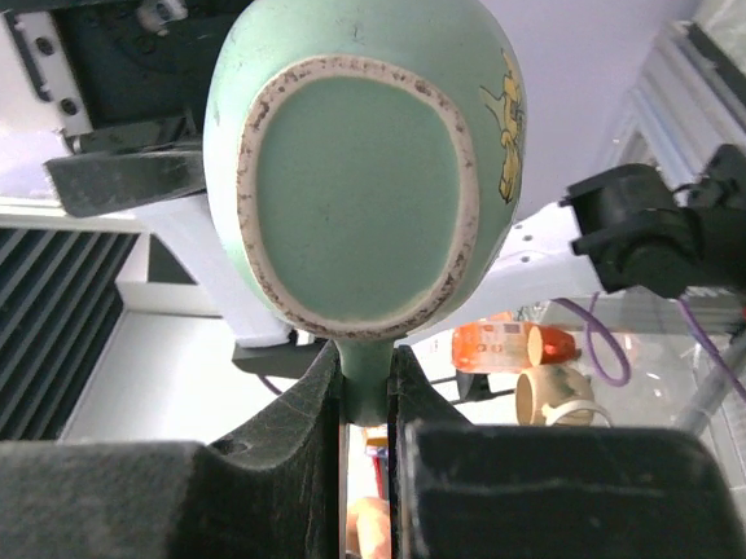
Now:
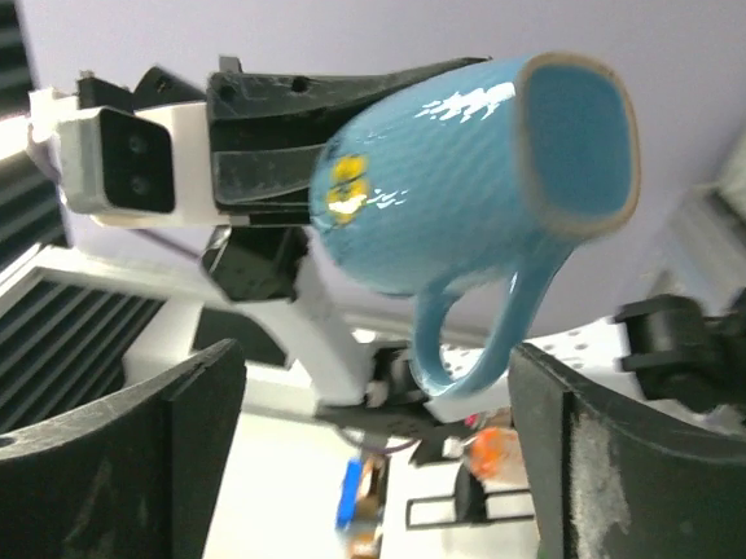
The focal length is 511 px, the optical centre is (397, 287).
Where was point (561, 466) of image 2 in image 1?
on the gripper
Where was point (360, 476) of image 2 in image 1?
hidden
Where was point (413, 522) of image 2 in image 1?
hidden
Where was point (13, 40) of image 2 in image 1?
out of view
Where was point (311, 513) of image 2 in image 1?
hidden
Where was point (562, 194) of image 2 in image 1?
moved
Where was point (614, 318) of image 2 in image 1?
[566, 202]
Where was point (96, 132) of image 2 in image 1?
out of view
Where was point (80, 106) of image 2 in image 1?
out of view
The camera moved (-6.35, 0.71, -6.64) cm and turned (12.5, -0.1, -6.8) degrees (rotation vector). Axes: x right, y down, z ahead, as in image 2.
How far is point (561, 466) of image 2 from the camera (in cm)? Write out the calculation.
Same point in image 1: it moves with the camera, so can't triangulate
Depth ≈ 10.1 cm
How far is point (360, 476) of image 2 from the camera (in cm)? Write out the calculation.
Same point in image 1: hidden, so can't triangulate
Depth ≈ 298.4 cm
